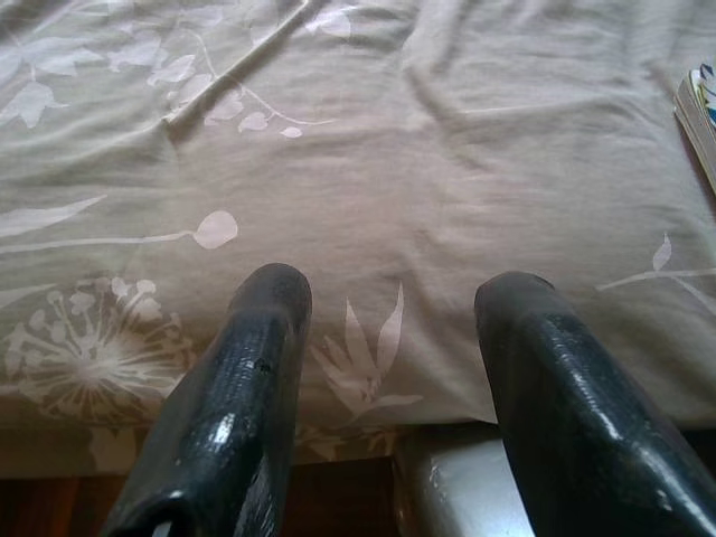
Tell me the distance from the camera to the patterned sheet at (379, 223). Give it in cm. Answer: 22.7
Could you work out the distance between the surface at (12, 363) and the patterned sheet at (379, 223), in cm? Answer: 18.8
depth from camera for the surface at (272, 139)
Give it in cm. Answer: 24.3
